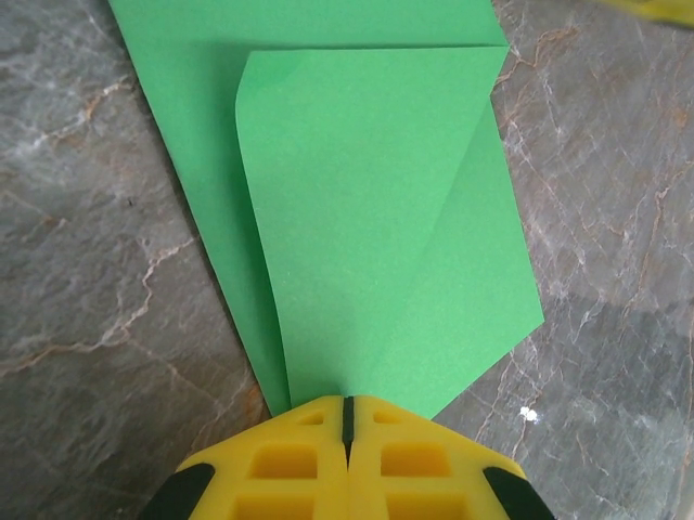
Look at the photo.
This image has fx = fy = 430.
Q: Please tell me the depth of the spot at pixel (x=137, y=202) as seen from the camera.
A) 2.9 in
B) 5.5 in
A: A) 2.9 in
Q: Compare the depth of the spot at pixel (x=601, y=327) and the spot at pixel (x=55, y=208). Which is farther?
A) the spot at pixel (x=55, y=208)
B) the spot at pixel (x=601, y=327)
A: B) the spot at pixel (x=601, y=327)
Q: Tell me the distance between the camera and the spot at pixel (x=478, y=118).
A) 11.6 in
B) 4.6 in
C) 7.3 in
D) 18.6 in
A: B) 4.6 in
